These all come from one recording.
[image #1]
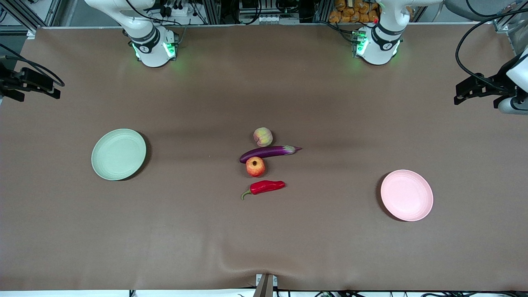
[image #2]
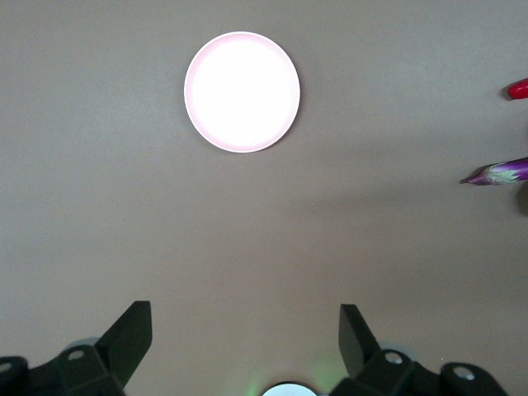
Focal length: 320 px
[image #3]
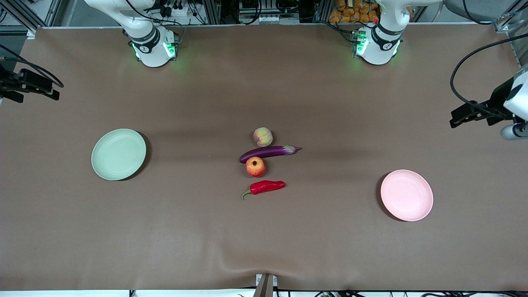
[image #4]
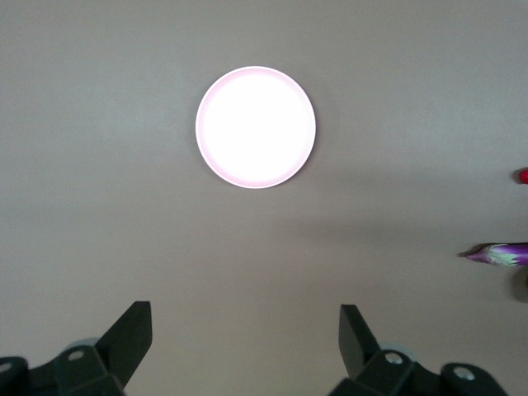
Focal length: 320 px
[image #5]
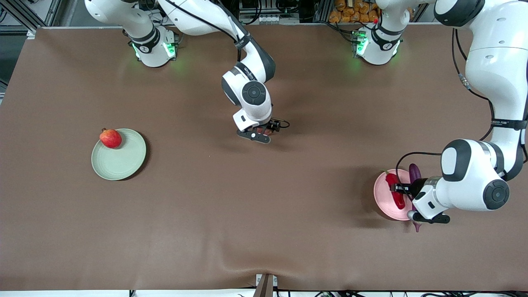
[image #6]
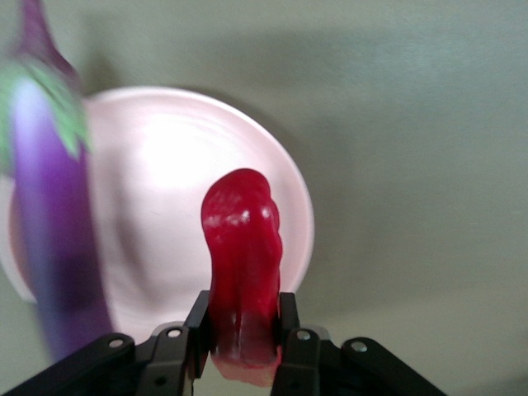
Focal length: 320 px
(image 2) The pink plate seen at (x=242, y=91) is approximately 20.1 centimeters in width.
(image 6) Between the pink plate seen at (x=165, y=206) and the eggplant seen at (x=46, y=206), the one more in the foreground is the eggplant.
